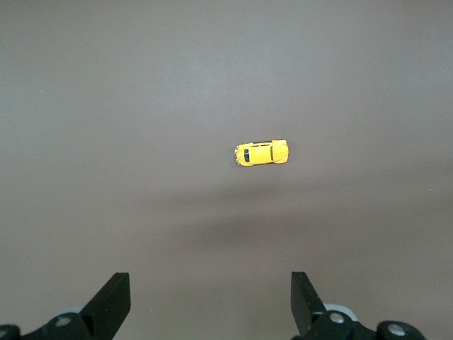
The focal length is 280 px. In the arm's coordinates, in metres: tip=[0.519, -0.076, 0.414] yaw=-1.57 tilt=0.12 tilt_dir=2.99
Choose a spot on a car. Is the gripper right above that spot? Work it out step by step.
Car: pixel (261, 151)
Where the gripper would land: (227, 162)
Error right in the image: about 0.069 m
Error up in the image: about 0.024 m
Image right, in the arm's axes = (cos(yaw), sin(yaw)) = (cos(-1.57), sin(-1.57)) = (0.001, -1.000)
Image up, in the arm's axes = (-sin(yaw), cos(yaw)) = (1.000, 0.001)
Move = error right * image right + error up * image up = 0.069 * (0.001, -1.000) + 0.024 * (1.000, 0.001) = (0.024, -0.069) m
New position = tip + move = (0.519, -0.076) + (0.024, -0.069) = (0.543, -0.145) m
Distance to move = sqrt(0.024^2 + (-0.069)^2) = 0.073 m
Lined up (within 0.02 m)? 0.073 >= 0.02, so no
